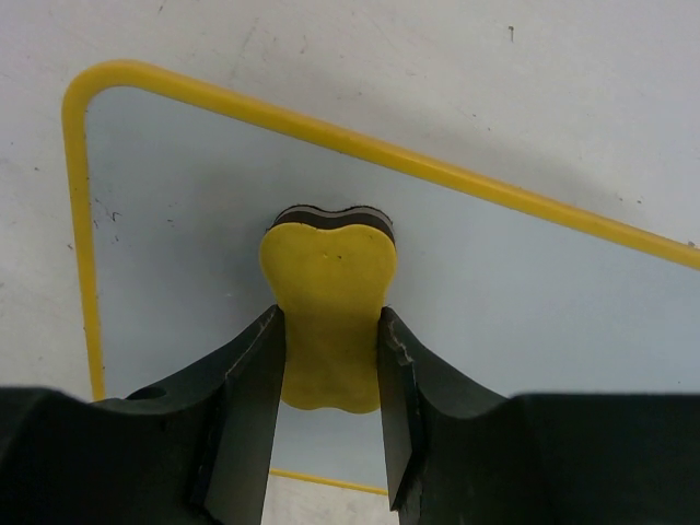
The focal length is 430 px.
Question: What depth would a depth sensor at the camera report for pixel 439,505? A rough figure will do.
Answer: 6 cm.

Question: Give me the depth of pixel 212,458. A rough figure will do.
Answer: 7 cm.

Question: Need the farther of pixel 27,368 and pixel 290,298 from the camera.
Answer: Pixel 27,368.

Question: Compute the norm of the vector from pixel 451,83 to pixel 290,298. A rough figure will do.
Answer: 22 cm.

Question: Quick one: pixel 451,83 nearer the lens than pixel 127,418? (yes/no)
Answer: No.

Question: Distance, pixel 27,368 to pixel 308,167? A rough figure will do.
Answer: 23 cm.

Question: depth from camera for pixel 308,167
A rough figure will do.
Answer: 12 cm.

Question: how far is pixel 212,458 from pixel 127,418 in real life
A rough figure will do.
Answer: 3 cm.

